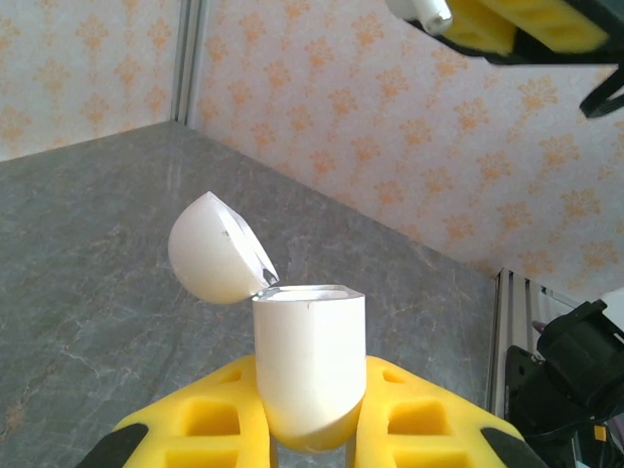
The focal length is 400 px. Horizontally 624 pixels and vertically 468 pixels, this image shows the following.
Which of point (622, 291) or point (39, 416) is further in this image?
point (622, 291)

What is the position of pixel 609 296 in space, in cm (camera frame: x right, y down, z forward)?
(27.9, 5.8, 37.1)

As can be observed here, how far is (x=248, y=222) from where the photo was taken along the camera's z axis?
59.9 cm

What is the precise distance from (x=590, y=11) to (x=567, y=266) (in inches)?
27.47

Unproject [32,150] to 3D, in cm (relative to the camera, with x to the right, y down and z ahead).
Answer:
(-43.7, -13.1, 60.9)

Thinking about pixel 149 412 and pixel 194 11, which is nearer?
pixel 149 412

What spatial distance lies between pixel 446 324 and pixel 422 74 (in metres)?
0.40

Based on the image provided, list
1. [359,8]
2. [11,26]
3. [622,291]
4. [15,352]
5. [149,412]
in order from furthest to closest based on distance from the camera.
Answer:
[359,8] > [11,26] > [622,291] > [15,352] > [149,412]

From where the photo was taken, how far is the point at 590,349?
1.186 ft

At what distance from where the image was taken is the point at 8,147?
22.53 inches

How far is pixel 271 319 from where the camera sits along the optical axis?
0.221 feet

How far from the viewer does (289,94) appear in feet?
2.48

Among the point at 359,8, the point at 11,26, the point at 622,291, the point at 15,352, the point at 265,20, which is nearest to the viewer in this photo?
the point at 15,352

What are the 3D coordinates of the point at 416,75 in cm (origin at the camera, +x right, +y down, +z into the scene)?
(17.1, -26.0, 65.1)

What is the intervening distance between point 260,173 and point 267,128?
0.395 feet

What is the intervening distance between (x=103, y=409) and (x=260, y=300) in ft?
1.08

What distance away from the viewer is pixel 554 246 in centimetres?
66.8

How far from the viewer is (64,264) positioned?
0.43 metres

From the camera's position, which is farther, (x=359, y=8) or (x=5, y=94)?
(x=359, y=8)

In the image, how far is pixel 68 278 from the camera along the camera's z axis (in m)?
0.42

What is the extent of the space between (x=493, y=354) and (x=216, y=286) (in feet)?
1.77

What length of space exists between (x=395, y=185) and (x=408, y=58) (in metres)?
0.22

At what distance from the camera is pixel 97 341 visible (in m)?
0.37
